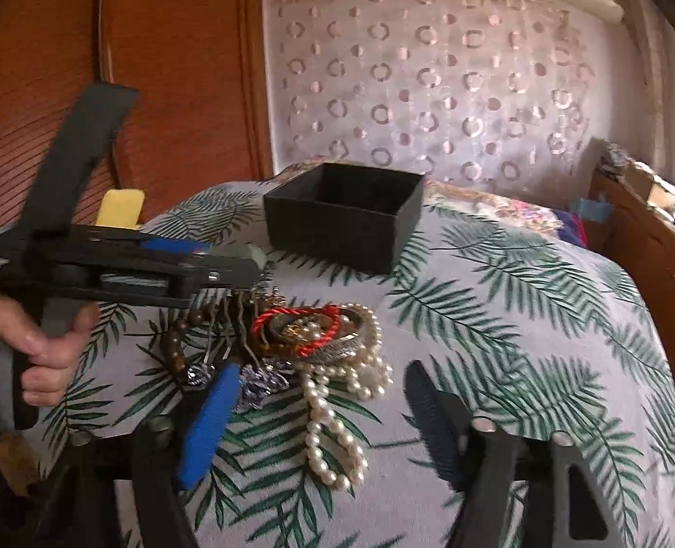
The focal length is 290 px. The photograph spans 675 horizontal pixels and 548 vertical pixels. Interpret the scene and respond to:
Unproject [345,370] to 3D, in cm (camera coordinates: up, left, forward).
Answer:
(-5.6, -0.5, 16.5)

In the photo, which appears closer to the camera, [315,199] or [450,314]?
[450,314]

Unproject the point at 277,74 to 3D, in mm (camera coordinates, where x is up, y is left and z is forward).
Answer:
(1584, 443, 1893)

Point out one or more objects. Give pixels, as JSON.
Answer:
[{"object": "red braided bracelet", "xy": [318, 328]}, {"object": "pearl necklace", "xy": [333, 427]}]

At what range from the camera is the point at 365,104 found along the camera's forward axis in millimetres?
1843

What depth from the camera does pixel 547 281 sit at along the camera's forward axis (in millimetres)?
241

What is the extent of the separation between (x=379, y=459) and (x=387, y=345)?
7.9 cm

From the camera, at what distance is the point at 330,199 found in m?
0.358

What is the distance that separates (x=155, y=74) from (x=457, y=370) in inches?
44.38

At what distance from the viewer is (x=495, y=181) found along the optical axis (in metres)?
1.791

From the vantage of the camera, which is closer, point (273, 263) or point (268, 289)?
point (268, 289)

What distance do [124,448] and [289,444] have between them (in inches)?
3.80

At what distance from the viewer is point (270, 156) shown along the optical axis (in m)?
2.298

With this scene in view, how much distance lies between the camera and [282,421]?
0.145m

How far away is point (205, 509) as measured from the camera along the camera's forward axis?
0.099 meters

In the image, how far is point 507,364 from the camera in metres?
0.169

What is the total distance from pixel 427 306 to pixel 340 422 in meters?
0.118

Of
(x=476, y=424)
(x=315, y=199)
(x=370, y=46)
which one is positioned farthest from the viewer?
(x=370, y=46)
